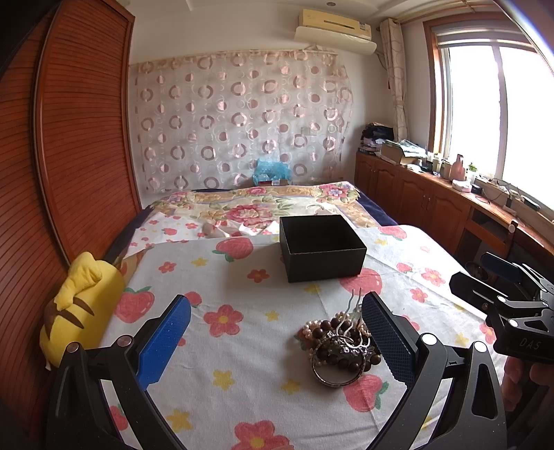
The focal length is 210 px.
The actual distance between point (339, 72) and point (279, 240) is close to 2.20 m.
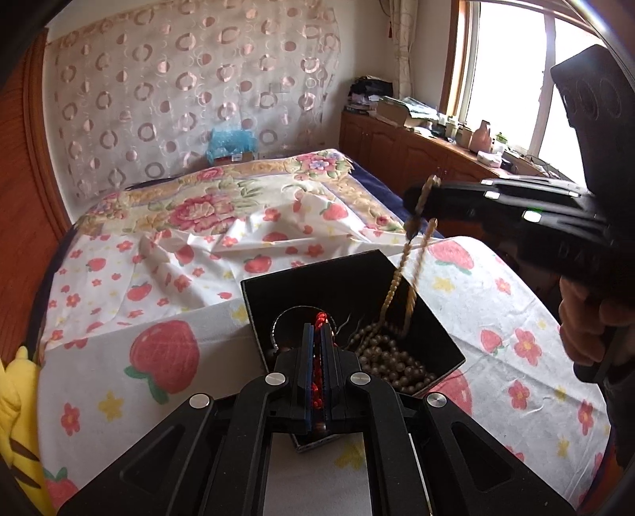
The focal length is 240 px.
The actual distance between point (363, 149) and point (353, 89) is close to 0.58 m.
